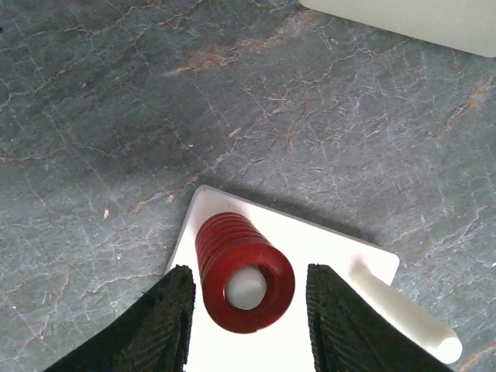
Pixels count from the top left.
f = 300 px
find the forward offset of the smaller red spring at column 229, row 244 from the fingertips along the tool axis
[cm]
Approx. 1.0 cm
